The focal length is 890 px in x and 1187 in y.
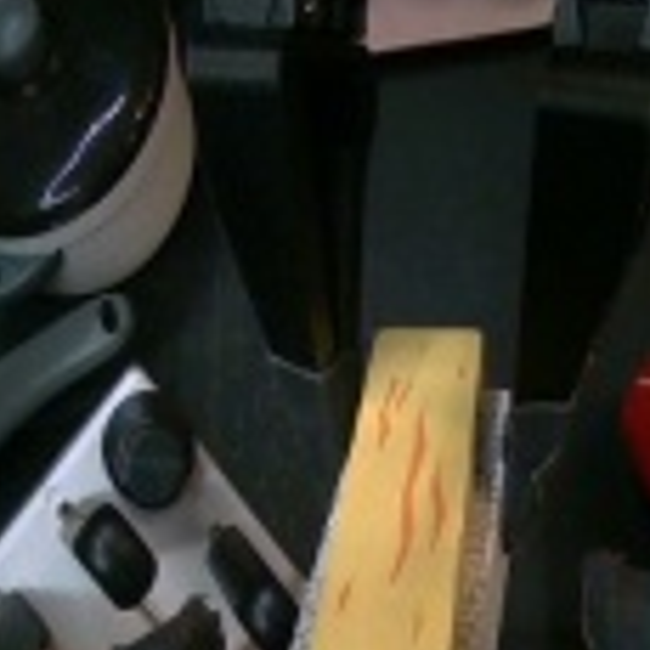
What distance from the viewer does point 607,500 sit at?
358 mm

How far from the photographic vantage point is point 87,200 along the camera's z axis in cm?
37.7

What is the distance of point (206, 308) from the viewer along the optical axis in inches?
16.52

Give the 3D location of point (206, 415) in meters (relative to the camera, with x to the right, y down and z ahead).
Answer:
(-0.053, 0.031, 0.403)

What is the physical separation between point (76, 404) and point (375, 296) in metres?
0.140

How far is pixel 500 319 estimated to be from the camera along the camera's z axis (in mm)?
393

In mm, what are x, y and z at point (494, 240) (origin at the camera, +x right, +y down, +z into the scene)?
(77, -28, 405)

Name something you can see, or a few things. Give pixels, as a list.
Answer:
- egg sushi [398,528]

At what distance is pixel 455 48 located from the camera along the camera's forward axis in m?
0.441

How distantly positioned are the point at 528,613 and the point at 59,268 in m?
0.228

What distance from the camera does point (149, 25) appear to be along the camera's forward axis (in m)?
0.393

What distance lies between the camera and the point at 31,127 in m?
0.381

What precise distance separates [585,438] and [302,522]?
12.4 centimetres

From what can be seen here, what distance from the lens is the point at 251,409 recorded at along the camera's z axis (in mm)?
400
